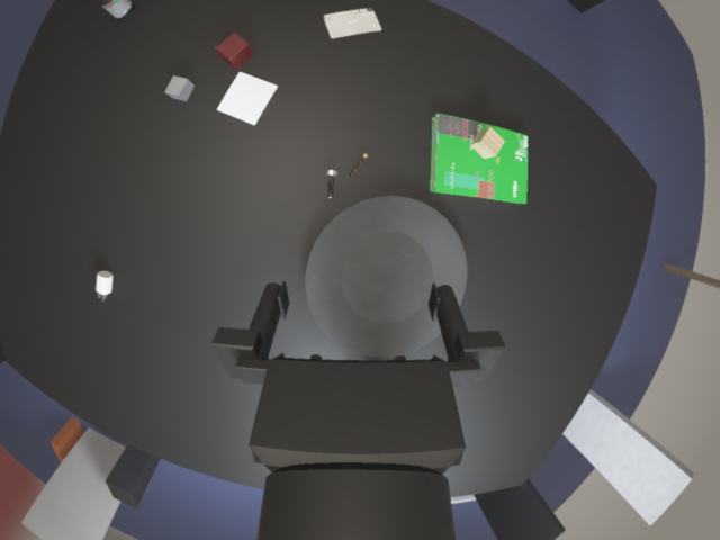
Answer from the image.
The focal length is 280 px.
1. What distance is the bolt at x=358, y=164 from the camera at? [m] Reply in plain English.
The bolt at x=358, y=164 sits about 0.395 m away.
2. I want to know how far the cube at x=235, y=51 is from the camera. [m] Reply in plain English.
Somewhere near 0.299 m.
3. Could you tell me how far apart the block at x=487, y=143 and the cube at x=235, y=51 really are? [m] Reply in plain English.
Just about 0.398 m.
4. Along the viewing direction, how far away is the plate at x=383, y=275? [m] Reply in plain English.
About 0.441 m.
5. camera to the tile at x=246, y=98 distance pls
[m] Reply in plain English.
Approximately 0.351 m.
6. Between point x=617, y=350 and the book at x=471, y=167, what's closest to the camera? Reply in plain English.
It looks like the book at x=471, y=167 is nearer.
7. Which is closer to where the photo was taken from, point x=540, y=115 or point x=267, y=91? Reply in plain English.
Closer: point x=267, y=91
